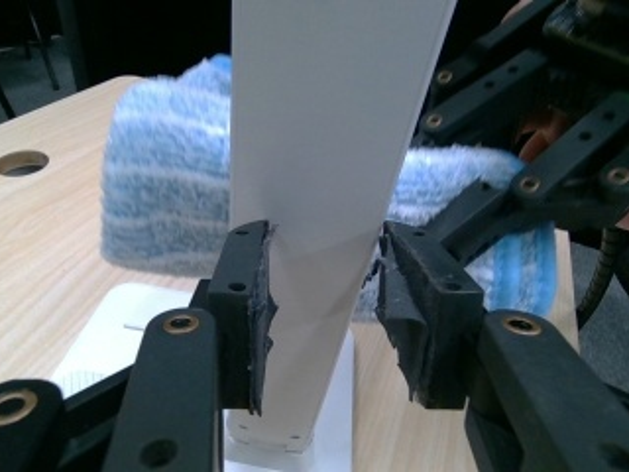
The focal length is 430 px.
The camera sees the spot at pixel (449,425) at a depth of 26.1 cm.
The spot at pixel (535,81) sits 15.4 cm from the camera.
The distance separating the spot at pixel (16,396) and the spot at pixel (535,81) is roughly 17.2 cm.
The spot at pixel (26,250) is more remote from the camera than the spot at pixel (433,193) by 18.2 cm.
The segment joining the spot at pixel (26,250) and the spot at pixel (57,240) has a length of 2.3 cm.
